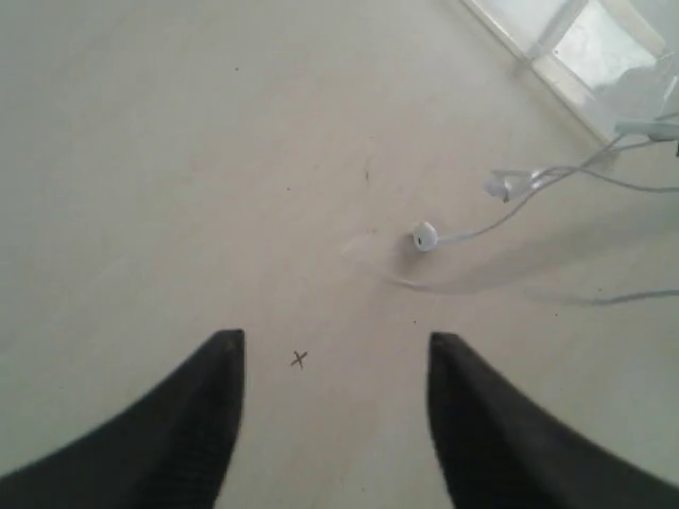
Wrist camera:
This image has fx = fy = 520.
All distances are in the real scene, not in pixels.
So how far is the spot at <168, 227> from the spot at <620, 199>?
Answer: ~11.6 inches.
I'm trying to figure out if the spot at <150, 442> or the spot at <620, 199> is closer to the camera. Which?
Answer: The spot at <150, 442>.
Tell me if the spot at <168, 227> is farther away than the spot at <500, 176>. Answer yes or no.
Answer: No.
